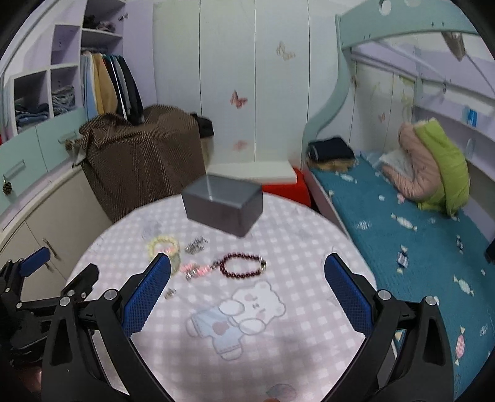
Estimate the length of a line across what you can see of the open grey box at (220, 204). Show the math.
True size ≈ 11.2 cm
Opposite edges: (216, 229), (226, 177)
Size in the image = √((226 - 216)² + (229 - 177)²) = 53 px
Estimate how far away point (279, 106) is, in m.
1.268
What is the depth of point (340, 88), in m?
1.137
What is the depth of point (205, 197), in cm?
34.7
